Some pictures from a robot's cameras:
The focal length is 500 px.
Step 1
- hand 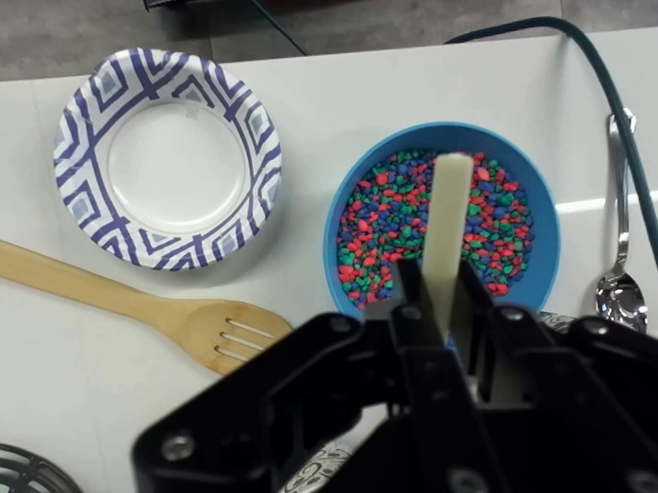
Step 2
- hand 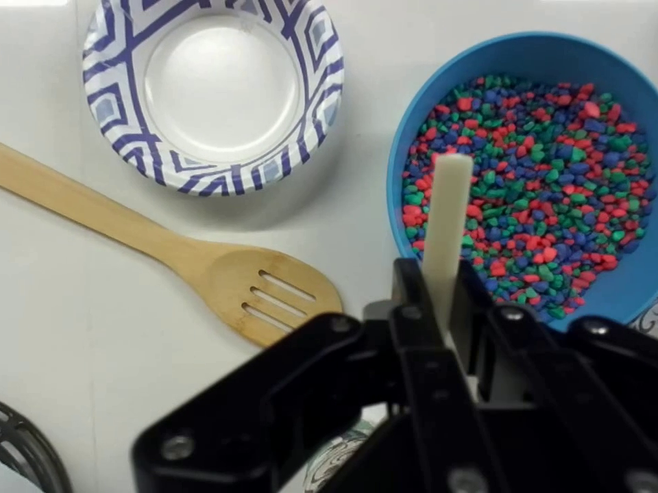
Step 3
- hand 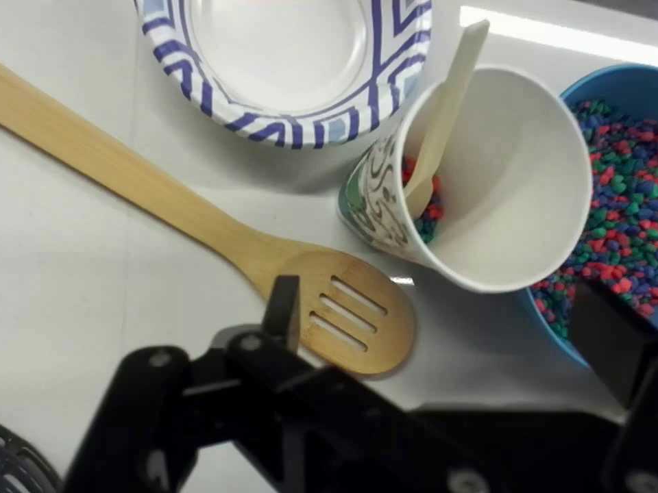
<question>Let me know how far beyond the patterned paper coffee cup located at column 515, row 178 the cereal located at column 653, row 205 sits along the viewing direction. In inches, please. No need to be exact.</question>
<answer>3</answer>
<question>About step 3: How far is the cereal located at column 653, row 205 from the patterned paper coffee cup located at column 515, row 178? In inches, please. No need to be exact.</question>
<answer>5</answer>
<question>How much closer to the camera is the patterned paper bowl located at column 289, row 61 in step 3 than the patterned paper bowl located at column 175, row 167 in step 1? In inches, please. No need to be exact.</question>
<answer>4</answer>
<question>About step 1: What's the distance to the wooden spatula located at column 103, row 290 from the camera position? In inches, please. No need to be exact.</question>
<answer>15</answer>
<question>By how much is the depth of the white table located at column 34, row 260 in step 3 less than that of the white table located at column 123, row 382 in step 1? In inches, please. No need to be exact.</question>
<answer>6</answer>
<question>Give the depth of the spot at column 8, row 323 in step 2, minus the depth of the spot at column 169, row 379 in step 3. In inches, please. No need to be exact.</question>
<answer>9</answer>
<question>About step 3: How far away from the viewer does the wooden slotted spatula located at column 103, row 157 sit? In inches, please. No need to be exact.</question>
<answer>10</answer>
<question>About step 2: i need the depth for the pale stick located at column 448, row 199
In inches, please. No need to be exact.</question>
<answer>6</answer>
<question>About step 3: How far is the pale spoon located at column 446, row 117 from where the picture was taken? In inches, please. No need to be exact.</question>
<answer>8</answer>
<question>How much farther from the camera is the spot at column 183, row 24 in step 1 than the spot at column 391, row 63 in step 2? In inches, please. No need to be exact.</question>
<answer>33</answer>
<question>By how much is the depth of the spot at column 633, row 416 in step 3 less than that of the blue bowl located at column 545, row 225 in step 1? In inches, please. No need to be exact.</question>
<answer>11</answer>
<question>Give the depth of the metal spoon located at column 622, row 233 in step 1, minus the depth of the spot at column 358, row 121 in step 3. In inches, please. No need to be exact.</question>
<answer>8</answer>
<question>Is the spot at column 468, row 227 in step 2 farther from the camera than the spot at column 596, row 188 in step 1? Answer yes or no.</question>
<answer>No</answer>
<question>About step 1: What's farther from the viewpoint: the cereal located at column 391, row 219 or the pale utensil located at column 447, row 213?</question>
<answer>cereal</answer>
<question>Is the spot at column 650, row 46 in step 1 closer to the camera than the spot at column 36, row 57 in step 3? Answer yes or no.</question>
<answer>No</answer>
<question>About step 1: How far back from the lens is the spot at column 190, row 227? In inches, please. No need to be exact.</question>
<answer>15</answer>
